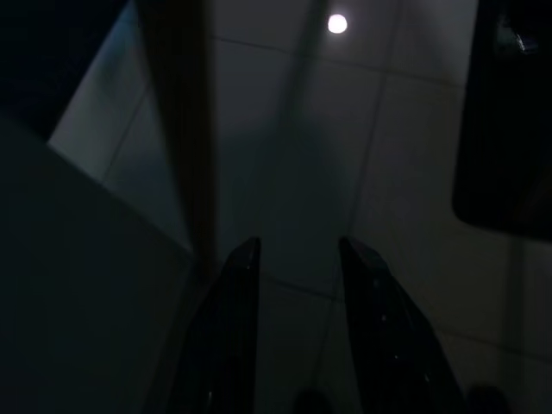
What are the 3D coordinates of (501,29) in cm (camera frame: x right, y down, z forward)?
(56.1, -44.5, 85.0)

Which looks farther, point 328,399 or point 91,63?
point 91,63

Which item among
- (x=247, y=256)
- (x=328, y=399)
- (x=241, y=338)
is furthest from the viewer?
(x=328, y=399)

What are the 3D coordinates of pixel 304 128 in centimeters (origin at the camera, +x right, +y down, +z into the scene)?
(6.8, -19.0, 82.5)

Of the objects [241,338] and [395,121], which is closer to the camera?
[241,338]

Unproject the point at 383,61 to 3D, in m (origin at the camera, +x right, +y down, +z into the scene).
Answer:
(0.273, -0.373, 0.872)

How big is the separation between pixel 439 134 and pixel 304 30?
44.1 centimetres

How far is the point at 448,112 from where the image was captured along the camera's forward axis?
826 millimetres

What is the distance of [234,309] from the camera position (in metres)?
0.077

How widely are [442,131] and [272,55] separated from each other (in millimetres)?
462

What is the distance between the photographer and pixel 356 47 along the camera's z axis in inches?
34.93

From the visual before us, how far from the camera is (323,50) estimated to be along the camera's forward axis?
2.915 ft

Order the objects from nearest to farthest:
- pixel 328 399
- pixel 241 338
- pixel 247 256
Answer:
pixel 241 338
pixel 247 256
pixel 328 399

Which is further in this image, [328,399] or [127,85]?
[127,85]

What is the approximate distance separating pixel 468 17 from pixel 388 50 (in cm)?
24.1

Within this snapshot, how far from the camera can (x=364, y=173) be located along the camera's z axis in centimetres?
78.5

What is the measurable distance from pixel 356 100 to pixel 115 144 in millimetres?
595

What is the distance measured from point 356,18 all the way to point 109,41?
26.11 inches

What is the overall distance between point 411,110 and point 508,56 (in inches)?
11.09

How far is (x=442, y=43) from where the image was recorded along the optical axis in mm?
881

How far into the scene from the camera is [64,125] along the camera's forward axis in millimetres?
854

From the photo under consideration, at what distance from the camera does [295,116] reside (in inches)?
32.90

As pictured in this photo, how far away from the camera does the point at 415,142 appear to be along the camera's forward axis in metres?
0.805
